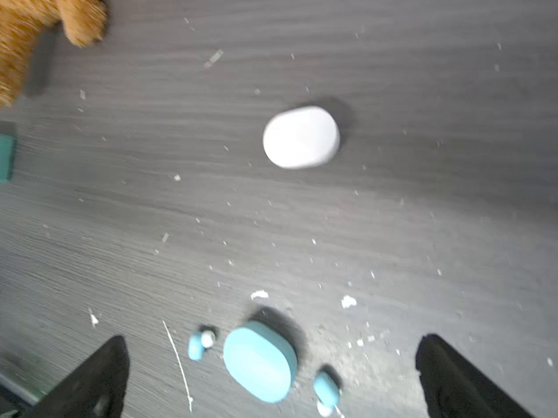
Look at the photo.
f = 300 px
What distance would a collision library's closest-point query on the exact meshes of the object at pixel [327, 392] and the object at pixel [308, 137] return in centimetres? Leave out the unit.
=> 14.6
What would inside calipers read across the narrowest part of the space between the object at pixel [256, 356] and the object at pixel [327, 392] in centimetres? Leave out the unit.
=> 1.4
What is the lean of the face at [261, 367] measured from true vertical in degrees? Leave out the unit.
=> 87
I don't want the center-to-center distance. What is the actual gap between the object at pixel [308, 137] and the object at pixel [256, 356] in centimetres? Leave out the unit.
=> 11.6
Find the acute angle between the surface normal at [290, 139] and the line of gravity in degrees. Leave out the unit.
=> 3
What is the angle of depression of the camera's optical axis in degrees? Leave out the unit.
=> 69
